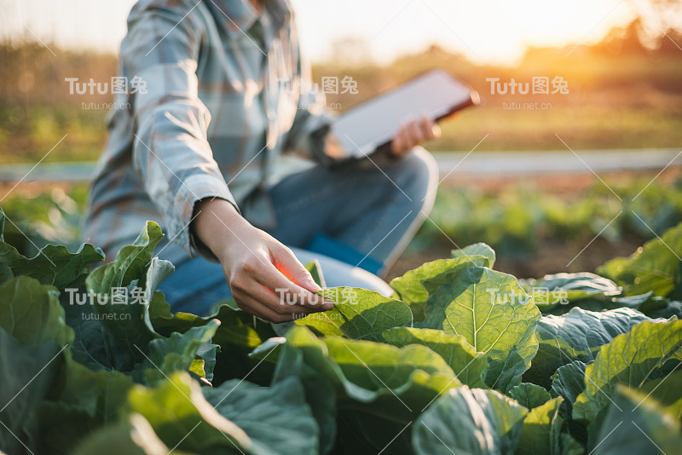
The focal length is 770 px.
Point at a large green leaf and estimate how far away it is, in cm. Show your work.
Location: (125, 300)
Opposite edges: (113, 366), (147, 221)
Apparent span = sqrt((147 - 113)**2 + (366 - 221)**2) = 149 px
Physical span ~ 15.4 cm
Depth = focal length * physical span / apparent span = 770 * 15.4 / 149 = 79.6 cm
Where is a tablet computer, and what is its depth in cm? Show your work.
Location: (401, 111)
Opposite edges: (336, 138), (464, 83)
Apparent span = sqrt((464 - 336)**2 + (138 - 83)**2) = 139 px
Physical span ~ 24.9 cm
Depth = focal length * physical span / apparent span = 770 * 24.9 / 139 = 137.9 cm
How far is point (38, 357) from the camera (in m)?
0.719
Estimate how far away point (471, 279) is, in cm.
82.8
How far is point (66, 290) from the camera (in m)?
0.837
